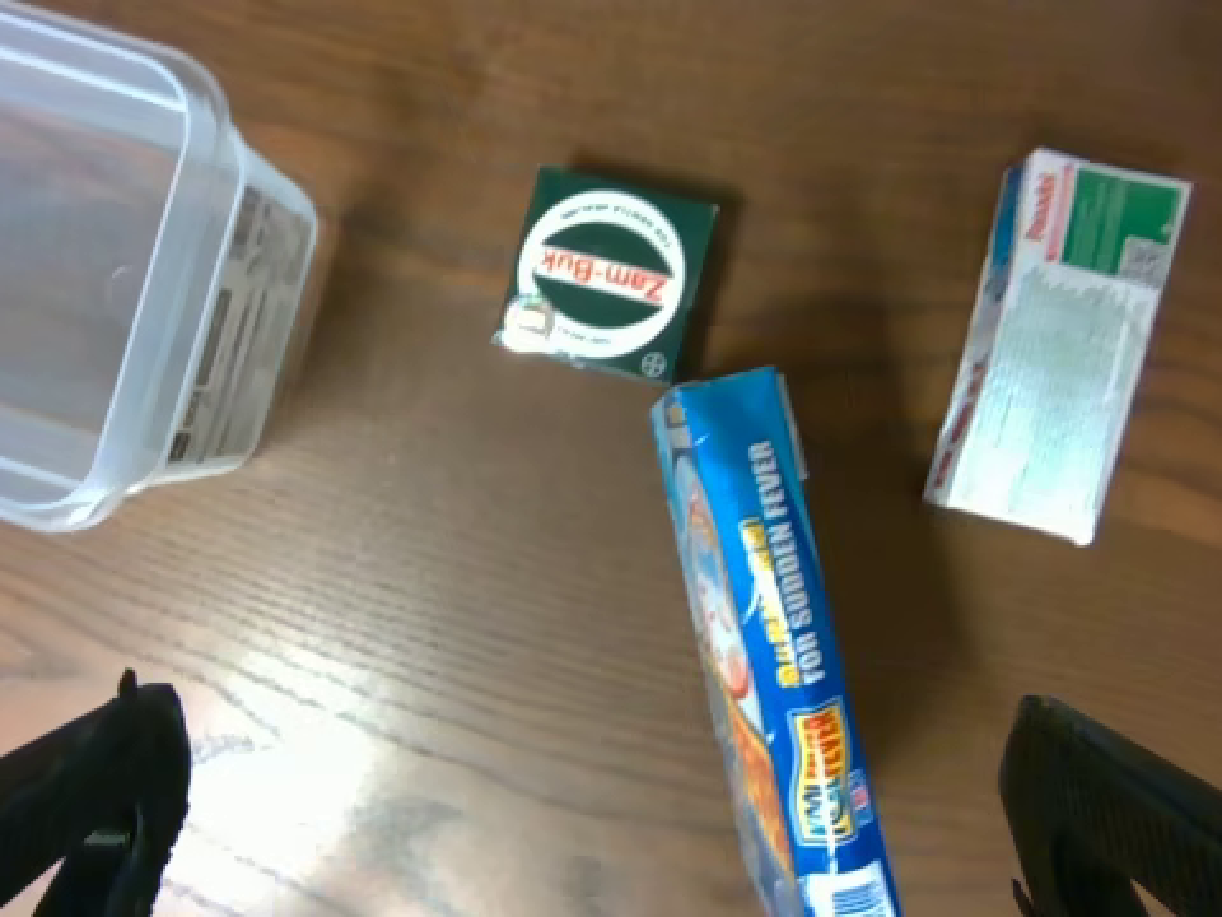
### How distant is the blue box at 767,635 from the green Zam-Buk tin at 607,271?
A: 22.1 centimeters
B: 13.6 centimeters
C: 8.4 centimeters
B

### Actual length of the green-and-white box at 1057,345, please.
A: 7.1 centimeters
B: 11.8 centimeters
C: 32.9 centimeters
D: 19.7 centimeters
B

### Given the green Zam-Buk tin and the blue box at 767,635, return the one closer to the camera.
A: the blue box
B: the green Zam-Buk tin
A

